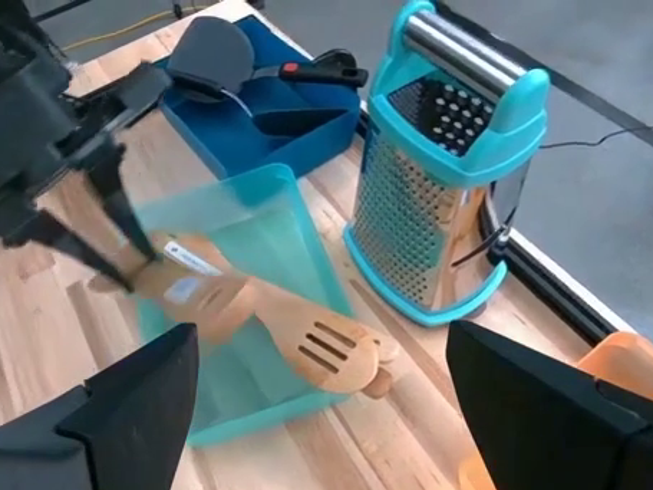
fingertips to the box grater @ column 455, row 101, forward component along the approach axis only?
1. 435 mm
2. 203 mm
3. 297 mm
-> 3
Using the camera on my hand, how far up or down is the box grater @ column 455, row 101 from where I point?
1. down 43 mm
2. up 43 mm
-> 2
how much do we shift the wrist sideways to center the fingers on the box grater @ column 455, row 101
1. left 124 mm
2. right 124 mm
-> 2
